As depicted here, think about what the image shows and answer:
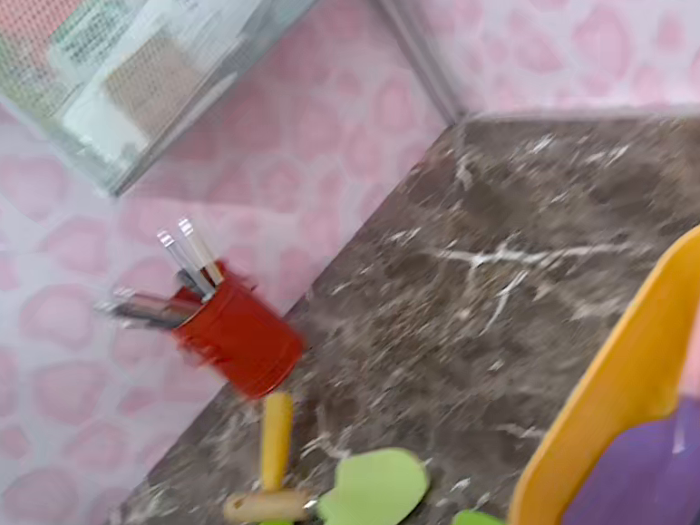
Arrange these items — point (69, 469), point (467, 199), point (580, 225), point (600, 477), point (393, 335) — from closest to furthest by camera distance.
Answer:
point (600, 477) → point (580, 225) → point (393, 335) → point (467, 199) → point (69, 469)

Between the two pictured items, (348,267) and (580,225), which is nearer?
(580,225)

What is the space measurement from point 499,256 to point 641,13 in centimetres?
24.8

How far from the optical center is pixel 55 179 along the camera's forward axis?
729 millimetres

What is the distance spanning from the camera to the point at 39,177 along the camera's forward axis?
2.373ft

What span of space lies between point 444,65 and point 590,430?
63.5cm

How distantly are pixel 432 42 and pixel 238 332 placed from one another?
44.7cm

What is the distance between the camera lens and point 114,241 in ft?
2.488

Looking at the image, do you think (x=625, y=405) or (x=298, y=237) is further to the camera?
(x=298, y=237)

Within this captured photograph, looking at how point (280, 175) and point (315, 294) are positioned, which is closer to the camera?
point (315, 294)

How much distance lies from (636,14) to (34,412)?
73.8cm

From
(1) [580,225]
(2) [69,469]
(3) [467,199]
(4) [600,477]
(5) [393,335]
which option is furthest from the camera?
(2) [69,469]

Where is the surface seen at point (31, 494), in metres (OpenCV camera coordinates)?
(-0.350, 0.251, 0.752)

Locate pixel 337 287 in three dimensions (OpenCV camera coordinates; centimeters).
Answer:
(-0.8, 3.1, 75.0)

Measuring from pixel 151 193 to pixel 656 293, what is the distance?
0.590 meters

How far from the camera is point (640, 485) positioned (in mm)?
295

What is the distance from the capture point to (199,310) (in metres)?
0.646

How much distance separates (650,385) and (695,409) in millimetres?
39

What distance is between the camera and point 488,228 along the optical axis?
627 mm

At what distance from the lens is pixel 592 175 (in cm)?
57.1

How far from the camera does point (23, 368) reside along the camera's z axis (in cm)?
73.7

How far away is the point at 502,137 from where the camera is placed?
0.741 metres

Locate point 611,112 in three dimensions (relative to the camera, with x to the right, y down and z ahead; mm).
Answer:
(278, -147, 625)
